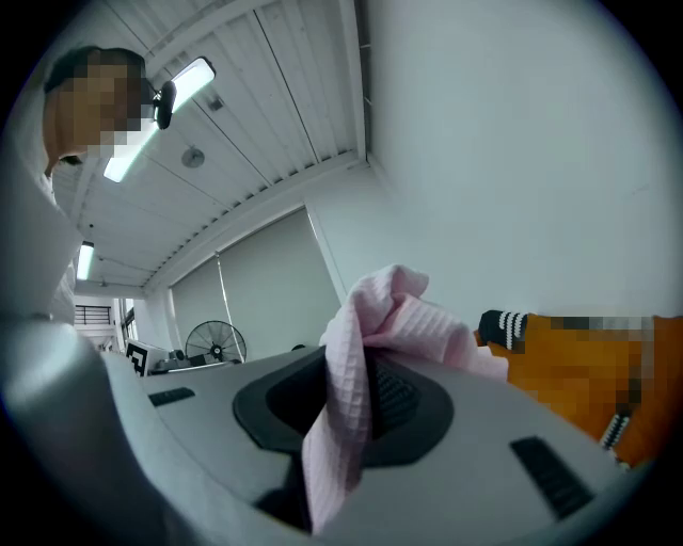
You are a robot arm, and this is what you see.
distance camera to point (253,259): 210.6 cm.
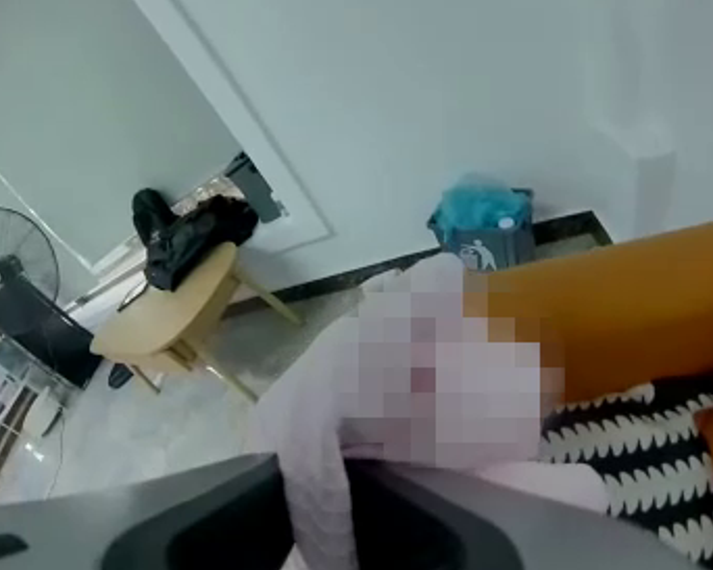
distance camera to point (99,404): 156.8 cm.
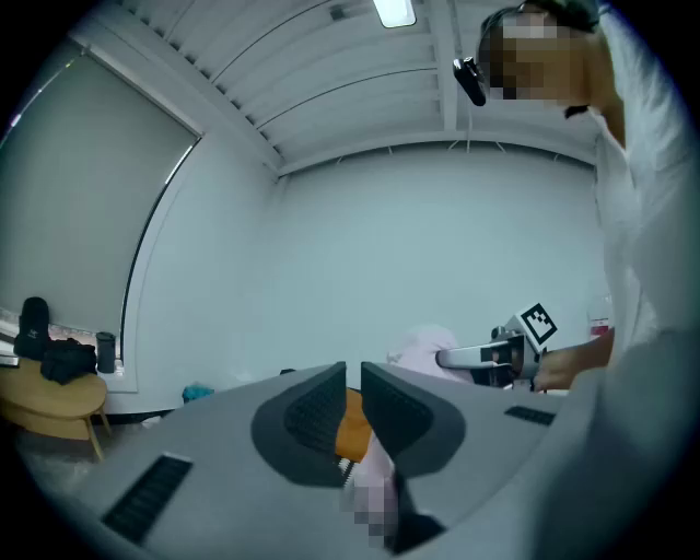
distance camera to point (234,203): 130.4 cm.
